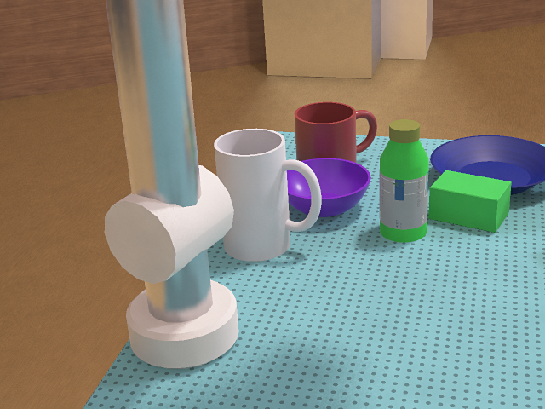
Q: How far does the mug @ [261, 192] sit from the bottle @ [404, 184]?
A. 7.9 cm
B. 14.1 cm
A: B. 14.1 cm
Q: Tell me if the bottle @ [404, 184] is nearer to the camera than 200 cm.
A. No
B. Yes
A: B. Yes
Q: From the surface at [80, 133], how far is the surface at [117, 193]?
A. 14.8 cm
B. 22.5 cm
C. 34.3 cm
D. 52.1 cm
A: D. 52.1 cm
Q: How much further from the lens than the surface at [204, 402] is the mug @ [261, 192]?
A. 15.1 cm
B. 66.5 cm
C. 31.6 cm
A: A. 15.1 cm
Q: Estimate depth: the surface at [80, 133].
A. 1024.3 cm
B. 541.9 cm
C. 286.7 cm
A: C. 286.7 cm
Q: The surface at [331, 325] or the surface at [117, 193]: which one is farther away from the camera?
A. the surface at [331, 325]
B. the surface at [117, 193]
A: B. the surface at [117, 193]
